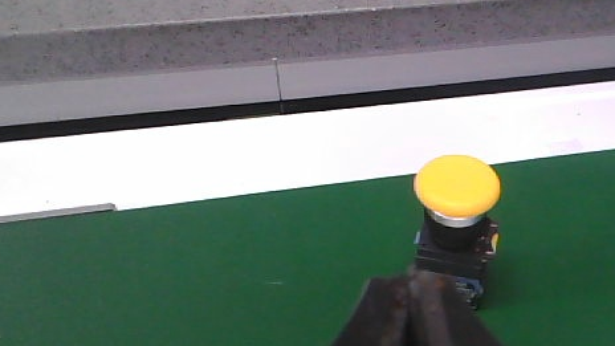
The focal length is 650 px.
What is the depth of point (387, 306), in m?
0.103
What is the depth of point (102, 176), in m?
0.496
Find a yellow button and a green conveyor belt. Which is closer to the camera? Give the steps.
Yellow button: at (453, 186), depth ≈ 28.1 cm
Green conveyor belt: at (142, 329), depth ≈ 31.9 cm
Compare the depths: 28.1 < 31.9
Closer to the camera: yellow button
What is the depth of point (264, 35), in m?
0.501
